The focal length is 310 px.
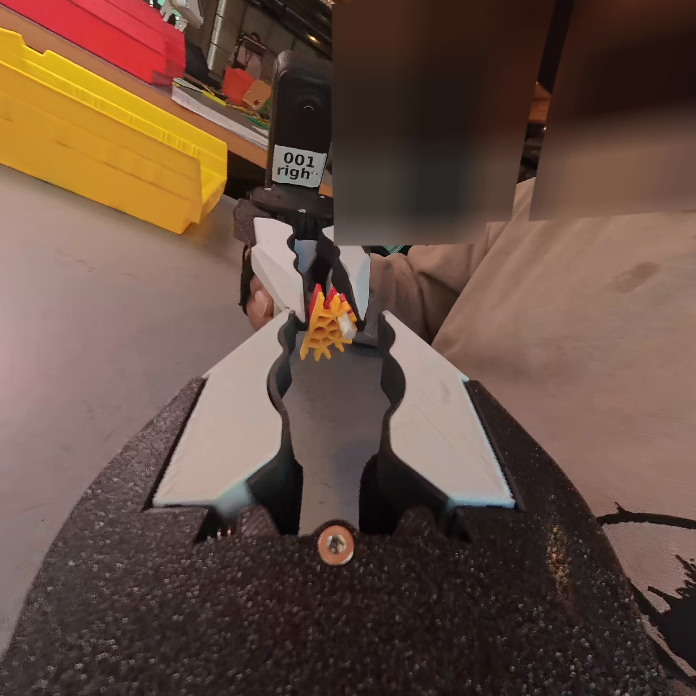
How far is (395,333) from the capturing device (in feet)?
0.39

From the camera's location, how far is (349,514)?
8.61 inches

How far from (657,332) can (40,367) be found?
38.1 centimetres

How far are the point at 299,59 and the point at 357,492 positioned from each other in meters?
0.29

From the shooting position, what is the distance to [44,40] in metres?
0.47

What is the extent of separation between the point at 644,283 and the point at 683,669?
203mm

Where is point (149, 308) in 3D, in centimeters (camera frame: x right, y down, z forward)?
(-18.2, -3.6, 28.1)

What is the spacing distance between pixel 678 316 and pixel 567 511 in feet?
0.67

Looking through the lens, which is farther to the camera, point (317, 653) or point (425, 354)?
point (425, 354)

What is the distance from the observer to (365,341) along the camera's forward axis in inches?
16.31

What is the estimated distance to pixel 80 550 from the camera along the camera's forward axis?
0.176ft

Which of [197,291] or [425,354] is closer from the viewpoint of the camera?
[425,354]

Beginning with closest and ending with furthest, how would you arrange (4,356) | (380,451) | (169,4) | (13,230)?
(380,451) < (4,356) < (13,230) < (169,4)

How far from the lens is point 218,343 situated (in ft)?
0.95

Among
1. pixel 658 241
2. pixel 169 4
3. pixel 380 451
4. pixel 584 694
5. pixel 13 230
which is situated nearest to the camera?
pixel 584 694

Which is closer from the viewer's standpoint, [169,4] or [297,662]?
[297,662]

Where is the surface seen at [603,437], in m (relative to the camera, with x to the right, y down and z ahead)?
(0.152, 0.054, 0.191)

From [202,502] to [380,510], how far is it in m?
0.18

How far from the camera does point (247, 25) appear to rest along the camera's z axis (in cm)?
485.6

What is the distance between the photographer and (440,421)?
0.08m

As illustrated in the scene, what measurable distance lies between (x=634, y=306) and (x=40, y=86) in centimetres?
55.0

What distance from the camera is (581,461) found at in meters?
0.19

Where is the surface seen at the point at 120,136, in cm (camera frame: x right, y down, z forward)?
(-25.0, -23.1, 33.5)
